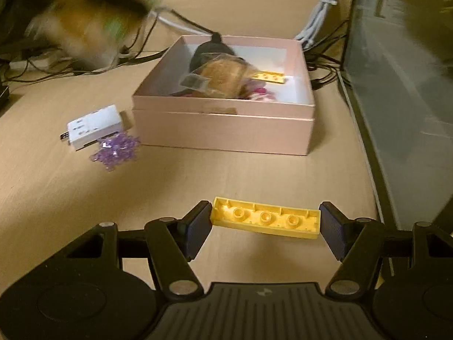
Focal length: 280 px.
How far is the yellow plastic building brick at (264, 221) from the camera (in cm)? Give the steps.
Real span ~ 1.5 cm
Edge pixels: (263, 233), (267, 204)
Span in the image = sqrt((267 - 263)**2 + (233 - 204)**2) = 29 px
Distance = focal length * real span / span in the image = 280 * 1.5 / 29 = 14.5 cm
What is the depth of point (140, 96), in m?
0.292
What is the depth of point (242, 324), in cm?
4.6
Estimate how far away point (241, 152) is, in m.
0.315
